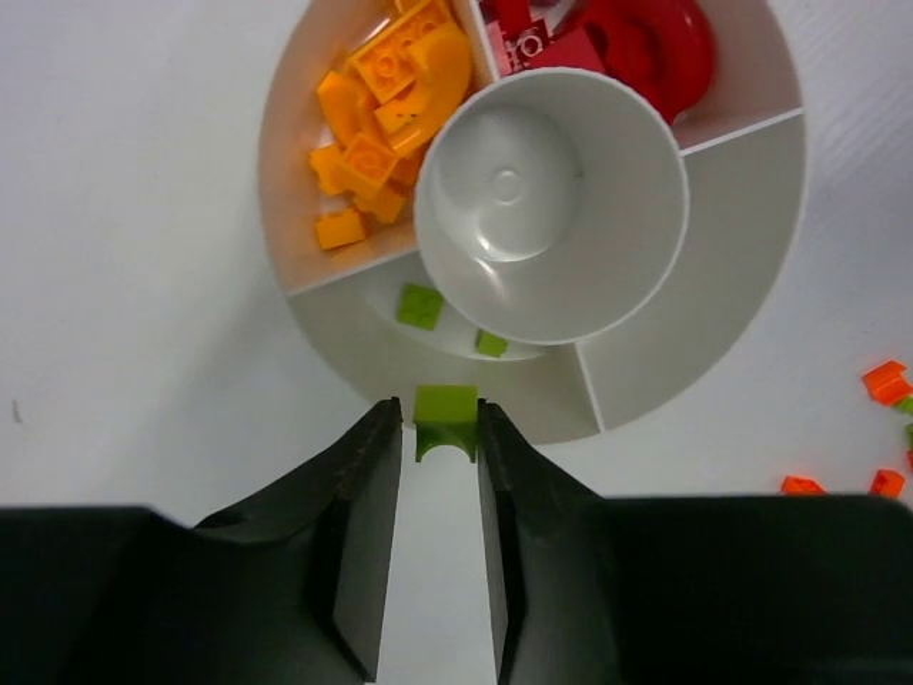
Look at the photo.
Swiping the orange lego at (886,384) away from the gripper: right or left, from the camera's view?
Right
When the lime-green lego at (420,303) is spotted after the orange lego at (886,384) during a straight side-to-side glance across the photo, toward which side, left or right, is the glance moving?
Left
